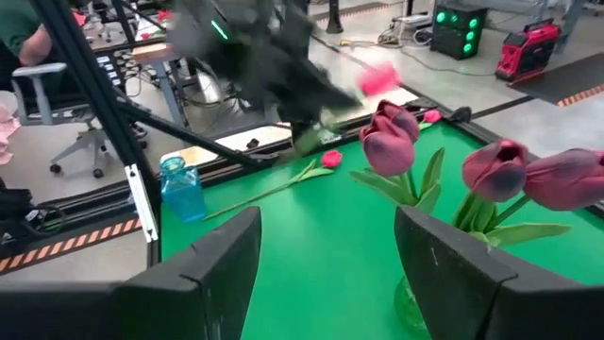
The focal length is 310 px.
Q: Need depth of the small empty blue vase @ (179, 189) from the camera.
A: That's 565 millimeters.
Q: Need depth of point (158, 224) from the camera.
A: That's 619 millimeters.
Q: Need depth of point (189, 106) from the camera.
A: That's 2784 millimeters.
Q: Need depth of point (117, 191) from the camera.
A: That's 697 millimeters.
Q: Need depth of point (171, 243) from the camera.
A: That's 574 millimeters.
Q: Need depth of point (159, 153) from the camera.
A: That's 2291 millimeters.
